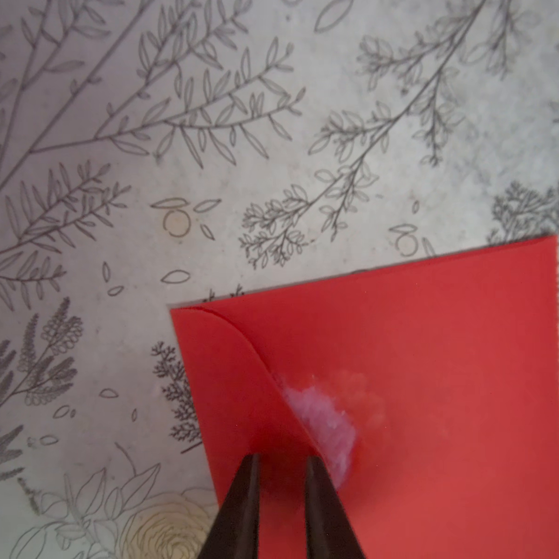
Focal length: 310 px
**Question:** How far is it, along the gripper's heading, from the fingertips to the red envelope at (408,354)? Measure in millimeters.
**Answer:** That'd be 13 mm.

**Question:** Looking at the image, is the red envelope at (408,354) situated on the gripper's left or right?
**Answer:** The red envelope at (408,354)? right.

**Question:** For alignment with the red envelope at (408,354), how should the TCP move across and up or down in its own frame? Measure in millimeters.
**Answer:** Shift 35 mm to the right and 30 mm up.

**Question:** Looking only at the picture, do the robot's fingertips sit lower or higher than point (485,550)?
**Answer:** In the picture, the robot's fingertips appear higher than point (485,550).

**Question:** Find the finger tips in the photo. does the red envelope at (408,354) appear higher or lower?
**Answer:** In the photo, the red envelope at (408,354) appears higher than the finger tips.

